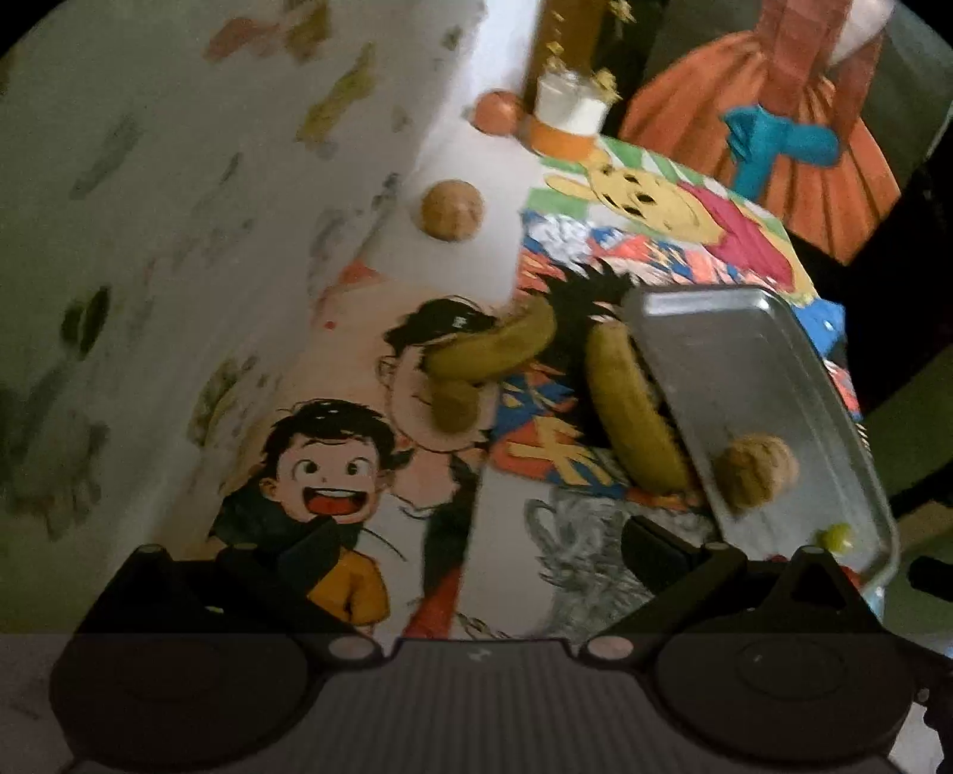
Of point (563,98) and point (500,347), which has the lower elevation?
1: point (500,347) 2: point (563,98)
1

